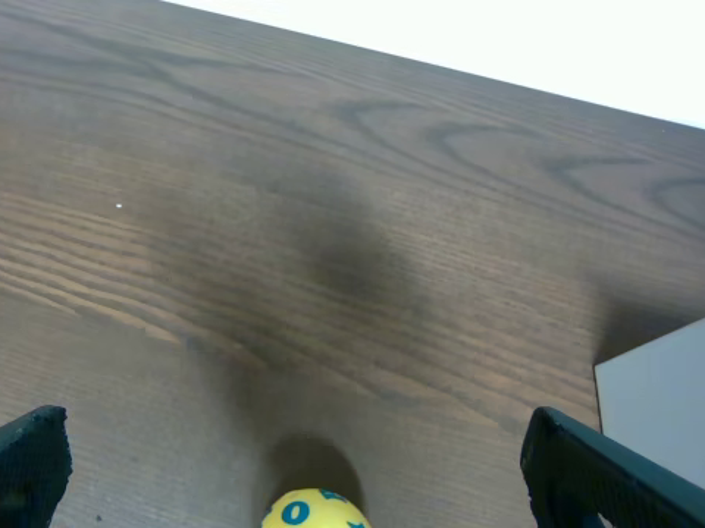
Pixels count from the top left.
Q1. How far is the fingertip position from the box at x=683, y=396?
A: 61 cm
B: 29 cm
C: 14 cm
D: 6 cm
A1. B

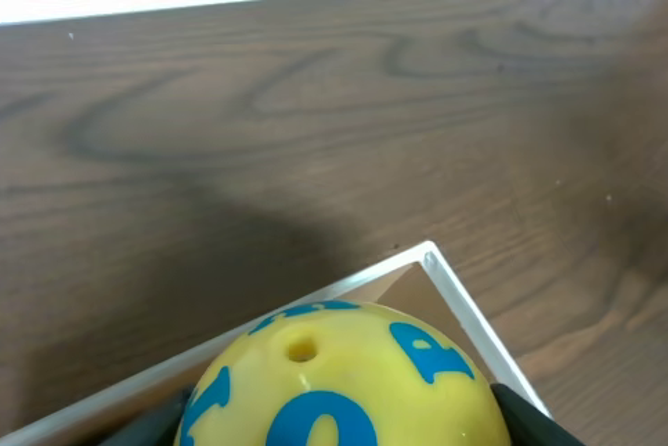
Q2. How far is the fingertip position from the yellow ball? (in cm) A rough figure will do.
A2. 3 cm

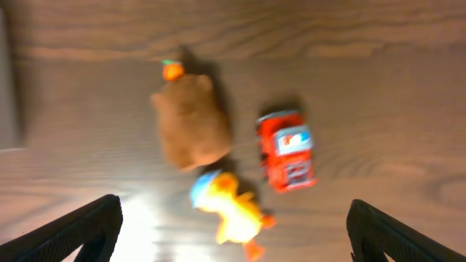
Q3. How far is the fingertip position from the plush at x=191, y=124?
A: 18 cm
B: 9 cm
A3. A

